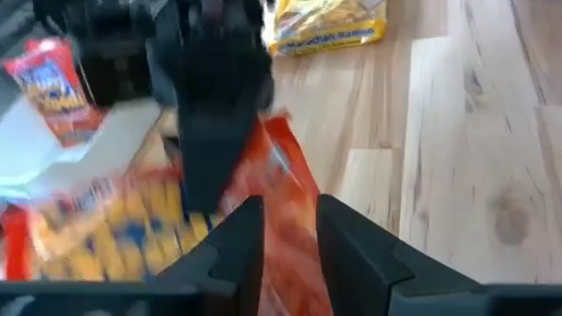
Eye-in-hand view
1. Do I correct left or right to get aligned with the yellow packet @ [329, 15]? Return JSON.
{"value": "right"}
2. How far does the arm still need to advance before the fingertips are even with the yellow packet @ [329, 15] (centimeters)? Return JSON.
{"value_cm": 31.6}
